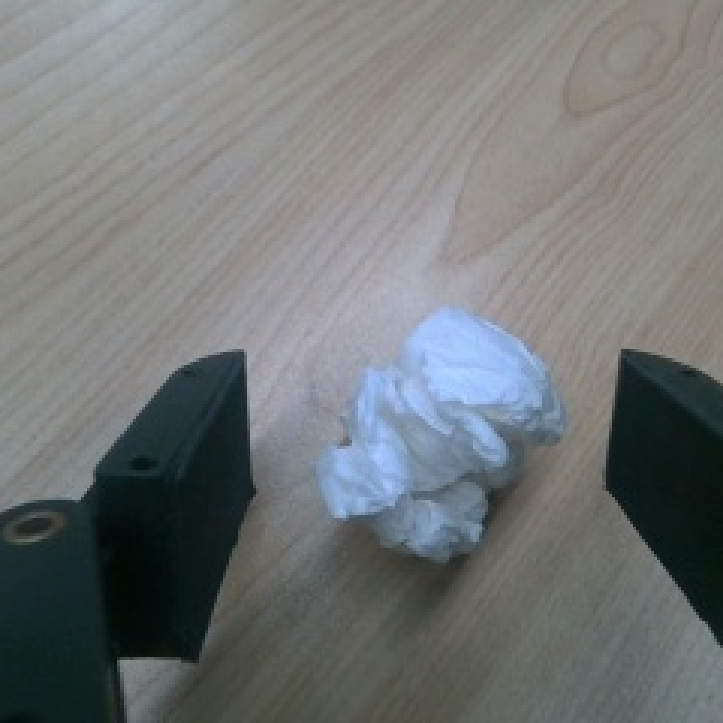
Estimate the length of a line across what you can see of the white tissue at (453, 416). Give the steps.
True size ≈ 3.3 cm
Edges: (368, 526), (514, 338)
Apparent size = √((514 - 368)² + (526 - 338)²) = 238 px
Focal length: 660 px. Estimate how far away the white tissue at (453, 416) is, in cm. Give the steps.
Depth = focal length · true size / apparent size = 660 · 3.3 / 238 = 9.2 cm
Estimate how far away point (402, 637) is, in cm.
11.2
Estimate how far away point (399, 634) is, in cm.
11.2
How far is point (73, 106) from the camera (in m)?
0.15
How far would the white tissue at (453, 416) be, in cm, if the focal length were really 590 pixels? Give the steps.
Depth = focal length · true size / apparent size = 590 · 3.3 / 238 = 8.2 cm
